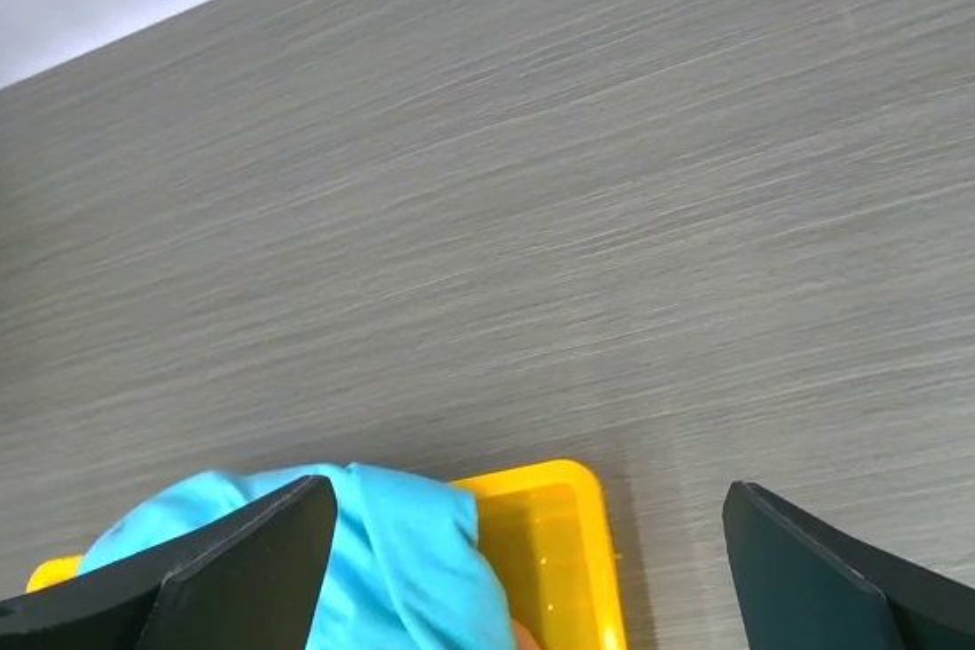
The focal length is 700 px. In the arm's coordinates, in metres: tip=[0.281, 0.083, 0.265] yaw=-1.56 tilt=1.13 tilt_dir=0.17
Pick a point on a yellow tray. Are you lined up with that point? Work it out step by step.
Yellow tray: pixel (543, 531)
Where the gripper would land, going straight down: (680, 548)
Offset right in the image ≈ -0.077 m
Offset up in the image ≈ 0.011 m
Image right, in the arm's axes = (cos(yaw), sin(yaw)) = (cos(-1.56), sin(-1.56)) = (0.011, -1.000)
Image up, in the arm's axes = (-sin(yaw), cos(yaw)) = (1.000, 0.011)
Move = offset right × image right + offset up × image up = -0.077 × (0.011, -1.000) + 0.011 × (1.000, 0.011) = (0.010, 0.077) m
Goal = tip + move = (0.281, 0.083) + (0.010, 0.077) = (0.291, 0.160) m
Length of the move = √(0.010² + 0.077²) = 0.078 m
Lined up (within 0.02 m)? 0.078 ≥ 0.02, so no
